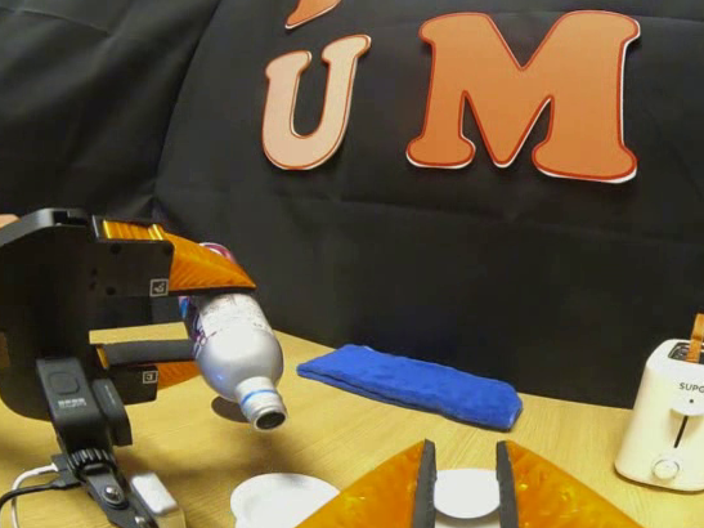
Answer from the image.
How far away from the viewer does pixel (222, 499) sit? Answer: It's roughly 320 millimeters from the lens.
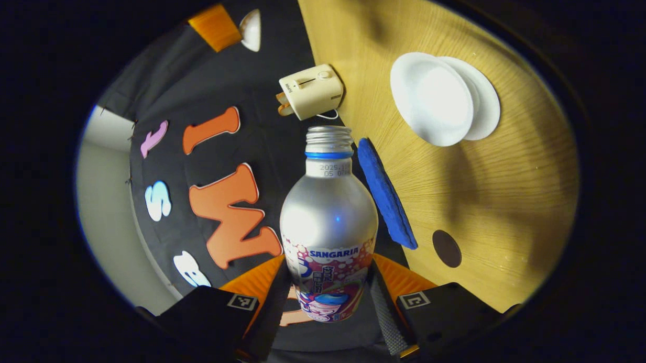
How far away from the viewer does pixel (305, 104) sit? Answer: It's roughly 409 millimeters from the lens.
